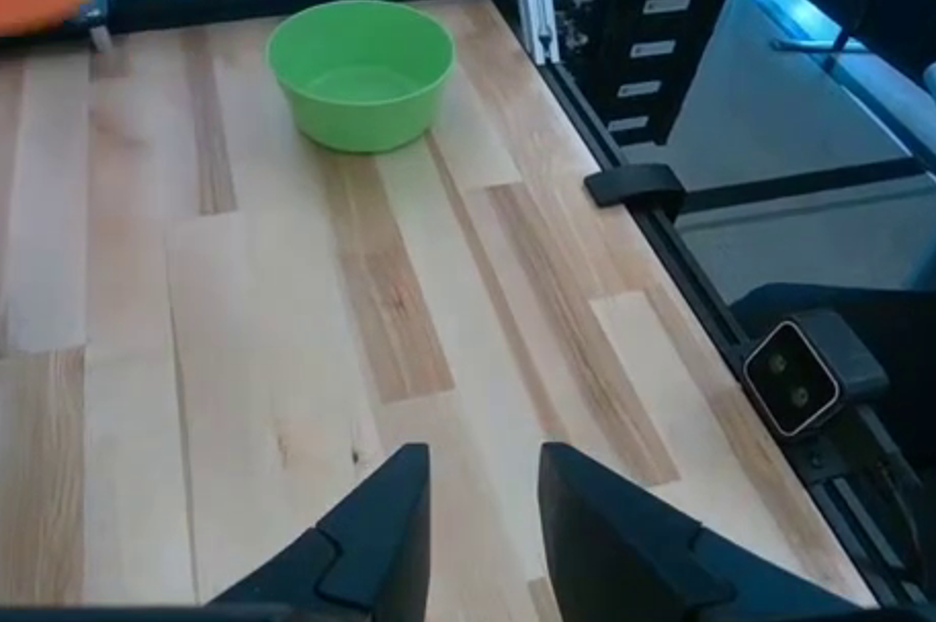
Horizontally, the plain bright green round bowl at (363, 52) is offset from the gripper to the left.
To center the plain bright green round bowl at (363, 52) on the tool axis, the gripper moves 57 mm to the left and 103 mm up.
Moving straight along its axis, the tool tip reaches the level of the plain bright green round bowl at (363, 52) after 417 mm.
